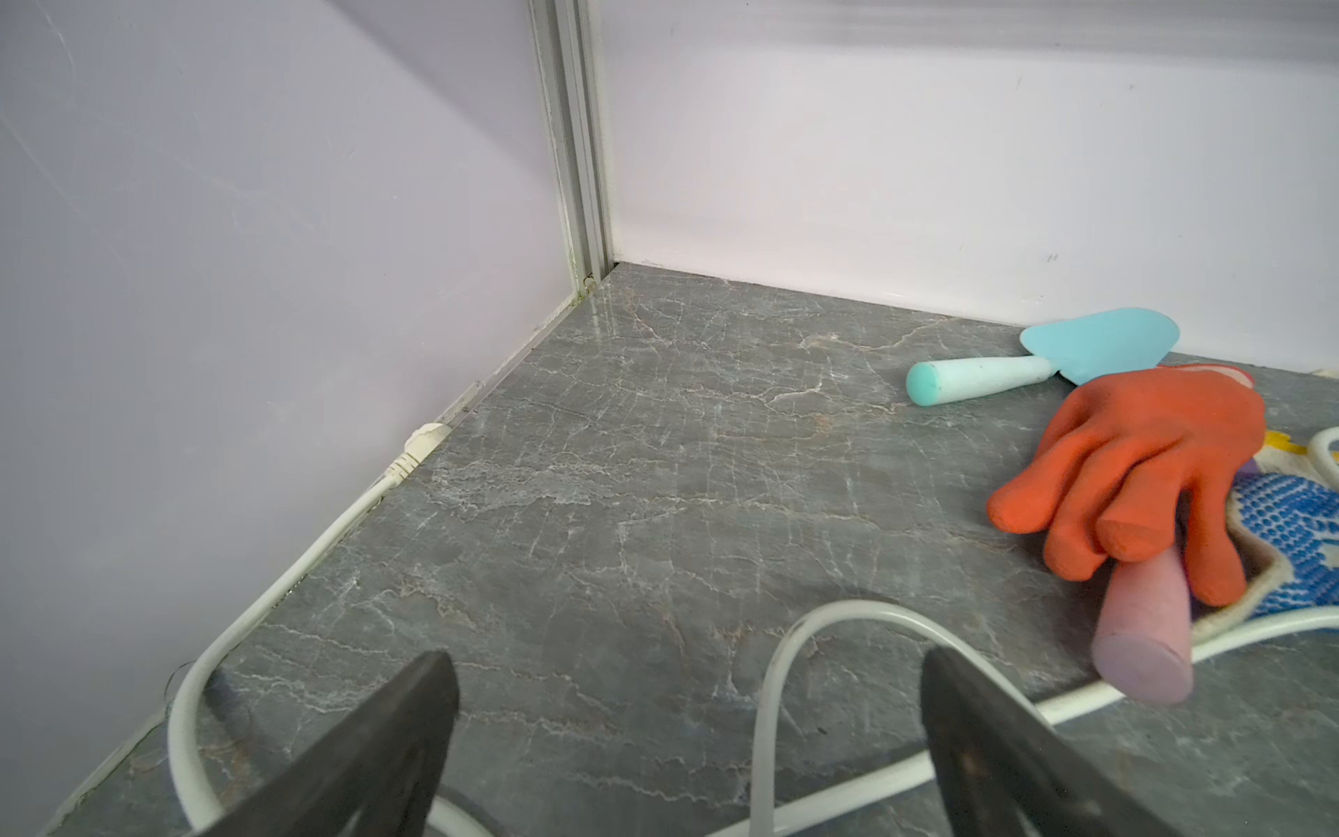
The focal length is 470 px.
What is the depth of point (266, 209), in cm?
23.8
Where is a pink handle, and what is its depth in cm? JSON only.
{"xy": [1141, 643], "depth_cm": 16.2}
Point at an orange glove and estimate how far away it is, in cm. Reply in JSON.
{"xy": [1151, 437], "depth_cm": 21.7}
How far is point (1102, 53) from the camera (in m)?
0.297
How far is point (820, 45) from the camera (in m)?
0.343
